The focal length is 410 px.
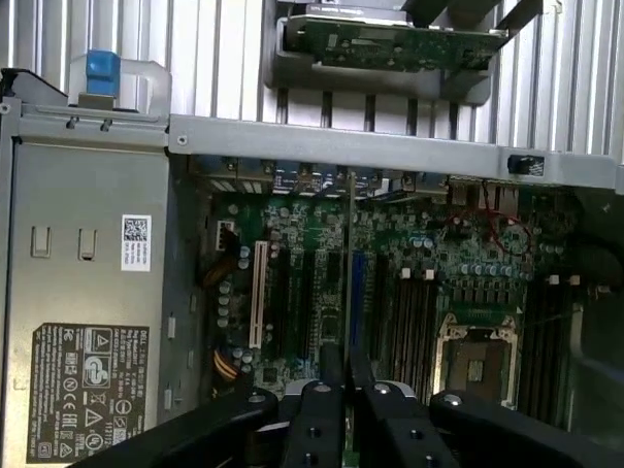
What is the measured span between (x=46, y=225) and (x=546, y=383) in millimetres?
413

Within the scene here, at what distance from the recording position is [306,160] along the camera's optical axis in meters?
0.189

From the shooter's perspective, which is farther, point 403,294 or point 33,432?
point 403,294

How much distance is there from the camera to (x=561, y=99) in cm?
39.2

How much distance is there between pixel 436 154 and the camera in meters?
0.197

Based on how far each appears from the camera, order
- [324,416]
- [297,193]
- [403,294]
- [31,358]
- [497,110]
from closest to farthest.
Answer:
[324,416]
[31,358]
[297,193]
[403,294]
[497,110]

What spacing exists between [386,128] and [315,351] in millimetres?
208

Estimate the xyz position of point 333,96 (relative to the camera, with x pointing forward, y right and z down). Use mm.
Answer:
(363, 19, -122)

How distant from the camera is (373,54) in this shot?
32.0 centimetres

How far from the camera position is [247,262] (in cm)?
33.1

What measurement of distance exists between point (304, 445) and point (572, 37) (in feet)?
1.528

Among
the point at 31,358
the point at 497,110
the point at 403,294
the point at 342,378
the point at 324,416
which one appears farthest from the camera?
the point at 497,110

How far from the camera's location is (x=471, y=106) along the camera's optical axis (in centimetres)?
38.1

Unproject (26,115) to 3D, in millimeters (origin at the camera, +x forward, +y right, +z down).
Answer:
(175, -125, -51)

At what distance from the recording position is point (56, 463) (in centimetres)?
18.1

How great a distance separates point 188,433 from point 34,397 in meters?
0.141

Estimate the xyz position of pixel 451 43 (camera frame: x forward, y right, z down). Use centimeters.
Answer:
(30.2, 10.3, -14.1)

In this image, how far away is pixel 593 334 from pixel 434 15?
0.311 meters

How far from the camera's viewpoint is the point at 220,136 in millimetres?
184

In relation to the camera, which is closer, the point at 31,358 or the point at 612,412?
the point at 31,358

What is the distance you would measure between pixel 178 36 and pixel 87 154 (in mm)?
213

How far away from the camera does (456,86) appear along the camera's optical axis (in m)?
0.360
